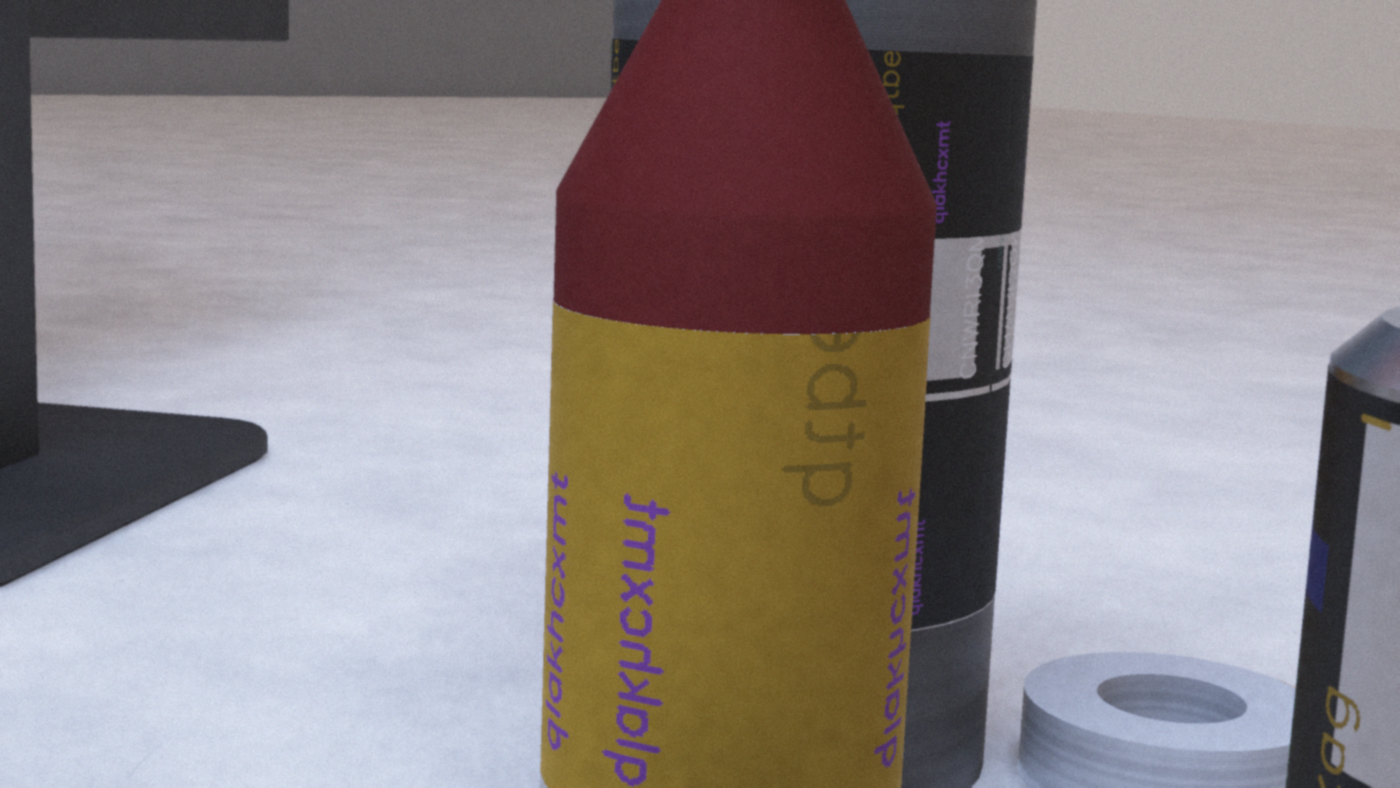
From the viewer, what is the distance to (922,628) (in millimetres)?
391

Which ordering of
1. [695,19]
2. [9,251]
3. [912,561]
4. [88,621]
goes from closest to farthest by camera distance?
[695,19]
[912,561]
[88,621]
[9,251]

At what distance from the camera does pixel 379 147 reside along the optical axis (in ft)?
8.186

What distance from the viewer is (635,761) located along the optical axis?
315 mm

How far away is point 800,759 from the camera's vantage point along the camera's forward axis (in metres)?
0.314

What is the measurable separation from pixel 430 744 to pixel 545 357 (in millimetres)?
522

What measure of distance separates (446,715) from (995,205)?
0.173 metres

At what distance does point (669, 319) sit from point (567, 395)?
0.027m

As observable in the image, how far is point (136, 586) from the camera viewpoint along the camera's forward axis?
0.536 meters

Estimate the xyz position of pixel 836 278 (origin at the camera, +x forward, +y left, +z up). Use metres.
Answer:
(0.301, -0.021, 0.018)

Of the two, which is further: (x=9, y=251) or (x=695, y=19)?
(x=9, y=251)

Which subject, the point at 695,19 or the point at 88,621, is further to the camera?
the point at 88,621

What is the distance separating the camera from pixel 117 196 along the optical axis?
1678mm

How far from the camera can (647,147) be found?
304 mm

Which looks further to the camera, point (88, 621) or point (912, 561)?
point (88, 621)

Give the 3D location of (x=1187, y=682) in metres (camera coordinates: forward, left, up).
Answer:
(0.434, -0.110, -0.065)

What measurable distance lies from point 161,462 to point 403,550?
0.109 metres

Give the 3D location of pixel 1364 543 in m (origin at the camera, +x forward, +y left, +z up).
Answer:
(0.162, -0.056, -0.013)

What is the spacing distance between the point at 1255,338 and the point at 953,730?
755 mm

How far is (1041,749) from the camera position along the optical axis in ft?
1.346

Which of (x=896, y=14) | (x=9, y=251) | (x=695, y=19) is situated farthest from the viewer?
(x=9, y=251)

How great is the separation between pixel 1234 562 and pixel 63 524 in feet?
1.172

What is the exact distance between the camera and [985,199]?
1.253ft
